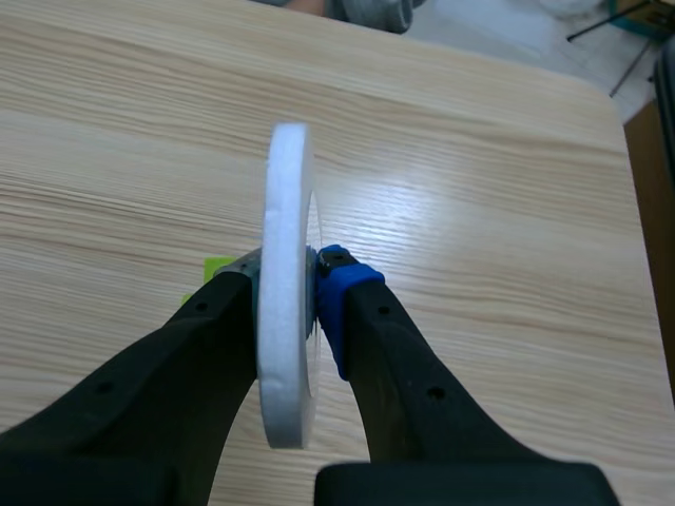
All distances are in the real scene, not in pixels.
The Euclidean distance from point <636, 222> to point <556, 171> measures 3 in.
The distance from the camera to point <166, 338> is 3 in.
Relative to the camera, point <556, 171> sits at a depth of 13 in.
Between point <636, 222> and point <239, 241>, the one lying at greater depth is point <636, 222>.
The z-distance from the camera to point <63, 61> is 12 in.
